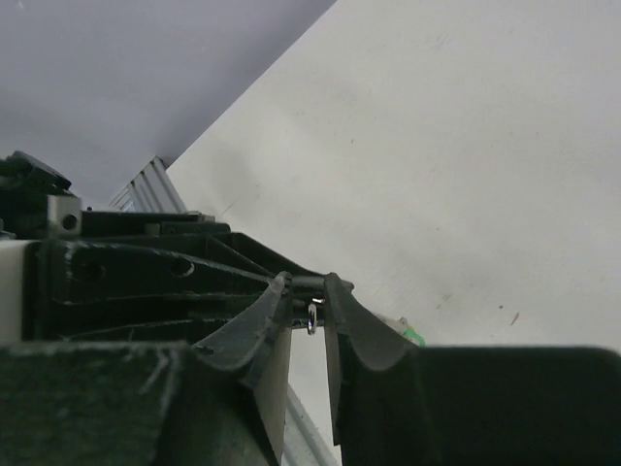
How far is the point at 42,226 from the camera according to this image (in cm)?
20.3

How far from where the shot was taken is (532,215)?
399 millimetres

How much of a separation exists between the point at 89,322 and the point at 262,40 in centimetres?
74.2

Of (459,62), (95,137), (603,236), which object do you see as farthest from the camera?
(95,137)

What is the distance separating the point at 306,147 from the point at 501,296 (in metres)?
0.357

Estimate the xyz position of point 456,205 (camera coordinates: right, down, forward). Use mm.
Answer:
(170, -36, 443)

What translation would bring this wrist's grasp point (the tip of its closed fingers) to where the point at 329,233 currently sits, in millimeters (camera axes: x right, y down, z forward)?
(25, -21, 358)

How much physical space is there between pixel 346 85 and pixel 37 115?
521mm

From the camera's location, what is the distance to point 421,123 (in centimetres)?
51.3

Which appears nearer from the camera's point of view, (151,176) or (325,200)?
(325,200)

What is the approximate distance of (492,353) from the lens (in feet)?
0.112

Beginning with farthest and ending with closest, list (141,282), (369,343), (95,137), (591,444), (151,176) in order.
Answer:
(151,176) > (95,137) > (141,282) > (369,343) > (591,444)

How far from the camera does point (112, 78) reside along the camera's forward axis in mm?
653

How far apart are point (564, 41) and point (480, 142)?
0.167m

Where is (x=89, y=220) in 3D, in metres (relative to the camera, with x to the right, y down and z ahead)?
(-0.099, -0.007, 0.167)

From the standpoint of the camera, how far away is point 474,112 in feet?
1.584

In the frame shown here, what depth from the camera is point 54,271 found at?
0.436 feet

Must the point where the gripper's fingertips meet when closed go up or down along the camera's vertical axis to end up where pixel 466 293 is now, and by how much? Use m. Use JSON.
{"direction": "down", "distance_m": 0.044}

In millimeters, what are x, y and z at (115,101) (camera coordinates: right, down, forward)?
(-357, -244, 681)

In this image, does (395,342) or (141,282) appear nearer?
(395,342)

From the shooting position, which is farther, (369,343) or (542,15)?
(542,15)

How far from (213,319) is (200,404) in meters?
0.129

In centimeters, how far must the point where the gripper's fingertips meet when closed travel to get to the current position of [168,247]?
7.0

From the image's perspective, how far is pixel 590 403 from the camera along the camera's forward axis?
0.031 meters

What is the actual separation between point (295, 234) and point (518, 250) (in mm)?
278

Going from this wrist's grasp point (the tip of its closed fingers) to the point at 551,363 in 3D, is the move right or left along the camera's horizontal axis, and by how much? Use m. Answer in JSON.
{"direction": "right", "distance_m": 0.023}

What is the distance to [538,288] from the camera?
0.368 meters
